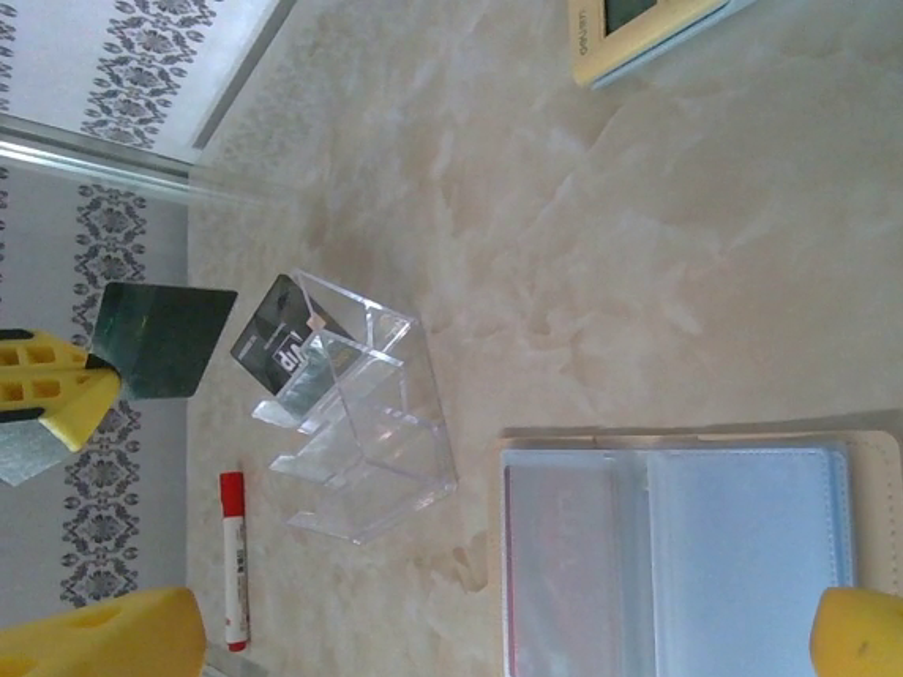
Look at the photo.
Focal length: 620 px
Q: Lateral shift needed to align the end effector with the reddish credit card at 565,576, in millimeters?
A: Probably 22 millimeters to the right.
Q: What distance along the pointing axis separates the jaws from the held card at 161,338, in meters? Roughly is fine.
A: 0.20 meters in the pointing direction.
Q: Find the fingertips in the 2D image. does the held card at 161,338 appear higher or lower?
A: The held card at 161,338 is higher in the 2D image.
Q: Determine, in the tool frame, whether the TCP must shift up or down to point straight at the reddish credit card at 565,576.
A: Move down.
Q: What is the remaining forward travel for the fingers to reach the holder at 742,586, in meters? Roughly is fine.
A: 0.07 meters in the pointing direction.
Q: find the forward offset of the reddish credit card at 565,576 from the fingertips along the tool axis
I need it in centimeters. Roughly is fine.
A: 11 centimeters more.
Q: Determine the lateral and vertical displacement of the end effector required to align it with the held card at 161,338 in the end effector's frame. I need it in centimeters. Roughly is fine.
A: The gripper should go 16 centimeters to the left and 3 centimeters down.
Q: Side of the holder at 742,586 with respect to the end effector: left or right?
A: Right for the holder at 742,586.
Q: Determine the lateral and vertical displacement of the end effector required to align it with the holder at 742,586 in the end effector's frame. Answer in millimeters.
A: To line the gripper up with the holder at 742,586 in its own frame, it should move 68 millimeters to the right and 57 millimeters down.
